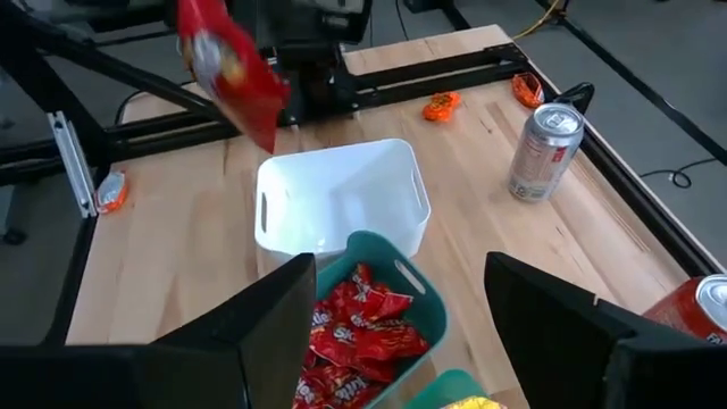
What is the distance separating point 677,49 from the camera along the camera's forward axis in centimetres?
209.7

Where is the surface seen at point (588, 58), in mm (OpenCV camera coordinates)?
(1257, -841, 2099)

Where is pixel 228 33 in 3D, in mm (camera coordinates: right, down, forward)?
(-70, -85, 181)

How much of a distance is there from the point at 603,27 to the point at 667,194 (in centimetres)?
133.9

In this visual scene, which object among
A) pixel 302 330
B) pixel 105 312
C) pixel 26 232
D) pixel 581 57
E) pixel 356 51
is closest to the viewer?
pixel 302 330

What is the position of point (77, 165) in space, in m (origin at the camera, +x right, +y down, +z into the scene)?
(-0.424, -0.057, 0.528)

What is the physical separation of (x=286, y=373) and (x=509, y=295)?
0.055m

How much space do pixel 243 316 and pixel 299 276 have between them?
0.022 metres

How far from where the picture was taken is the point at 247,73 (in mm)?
190

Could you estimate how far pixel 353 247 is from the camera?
40.9 cm

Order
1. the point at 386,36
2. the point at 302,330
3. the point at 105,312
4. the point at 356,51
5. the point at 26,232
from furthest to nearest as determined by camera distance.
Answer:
the point at 386,36
the point at 26,232
the point at 356,51
the point at 105,312
the point at 302,330

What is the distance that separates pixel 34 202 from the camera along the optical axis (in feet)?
5.421

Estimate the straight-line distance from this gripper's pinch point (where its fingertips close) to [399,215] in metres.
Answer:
0.391

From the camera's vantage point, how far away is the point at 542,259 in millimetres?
453

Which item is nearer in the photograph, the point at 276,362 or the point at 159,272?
the point at 276,362

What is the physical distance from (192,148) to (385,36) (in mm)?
2050

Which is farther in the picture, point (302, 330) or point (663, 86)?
point (663, 86)

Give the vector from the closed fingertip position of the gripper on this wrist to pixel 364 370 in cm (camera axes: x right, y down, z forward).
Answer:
(-1.6, 13.7, 23.5)

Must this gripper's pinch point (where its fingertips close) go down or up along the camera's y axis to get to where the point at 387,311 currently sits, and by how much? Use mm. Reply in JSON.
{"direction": "down", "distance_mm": 90}

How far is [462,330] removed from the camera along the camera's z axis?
1.338 feet

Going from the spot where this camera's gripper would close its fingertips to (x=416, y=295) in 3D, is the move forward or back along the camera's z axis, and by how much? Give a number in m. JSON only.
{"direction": "forward", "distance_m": 0.276}

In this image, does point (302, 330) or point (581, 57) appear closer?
point (302, 330)

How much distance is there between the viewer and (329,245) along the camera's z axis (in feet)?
1.575

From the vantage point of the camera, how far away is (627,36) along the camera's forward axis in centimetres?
220.7

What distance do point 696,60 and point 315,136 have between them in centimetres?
246.2

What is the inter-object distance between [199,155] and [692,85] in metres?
2.410

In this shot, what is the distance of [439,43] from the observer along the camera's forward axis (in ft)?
2.469
